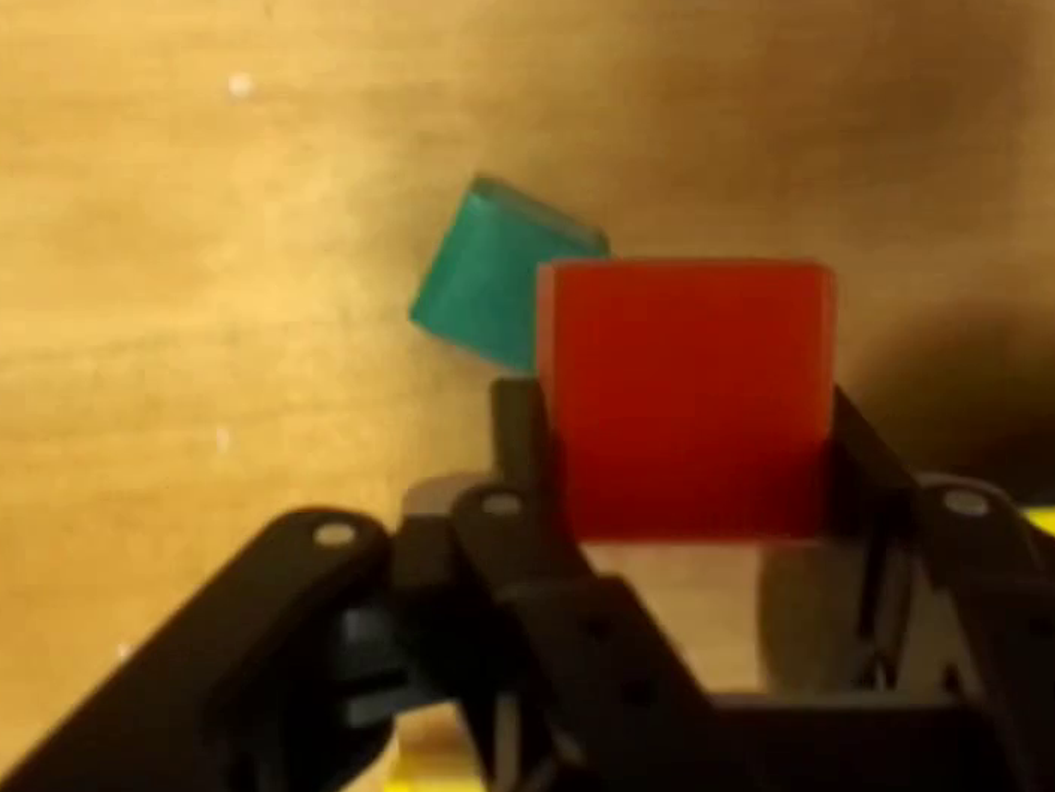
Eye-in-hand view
[request] Of the green block @ (x=475, y=307) and the flat-faced red block @ (x=682, y=339), how many sit further right in the photo than the flat-faced red block @ (x=682, y=339): none or one?
[reply] none
[request] If the two objects switched spots, which would shift left in the camera's view, the flat-faced red block @ (x=682, y=339) or the green block @ (x=475, y=307)?
[reply] the flat-faced red block
[request] Suppose one were moved onto the camera's line of sight to the other, both keeping their distances. Which of the flat-faced red block @ (x=682, y=339) or the green block @ (x=475, y=307) would be blocked?
[reply] the green block
[request] In a depth visualization where nearer surfaces are drawn brighter, which would appear darker, the flat-faced red block @ (x=682, y=339) or the green block @ (x=475, y=307)?
[reply] the green block
